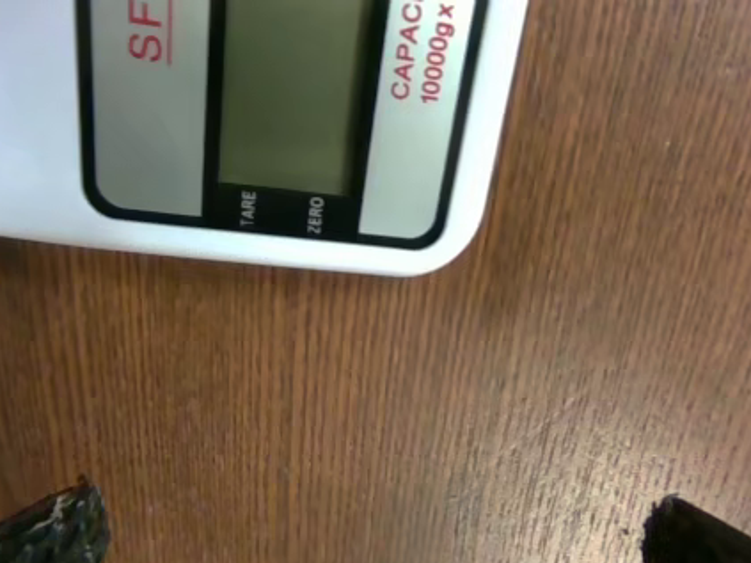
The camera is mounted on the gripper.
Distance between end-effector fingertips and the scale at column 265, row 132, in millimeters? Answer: Roughly 65 millimeters.
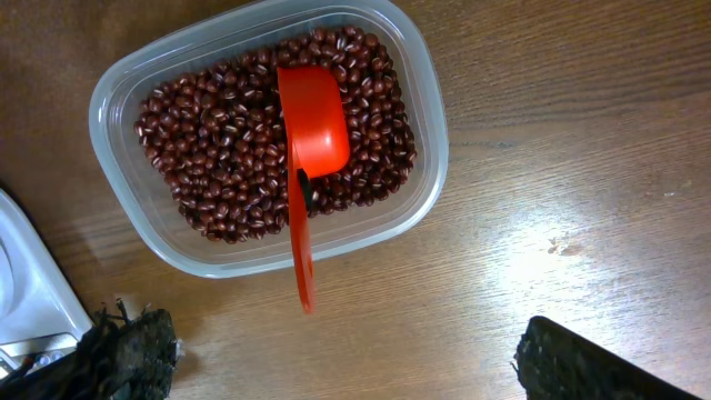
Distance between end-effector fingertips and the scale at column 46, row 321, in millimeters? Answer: Roughly 299 millimeters.
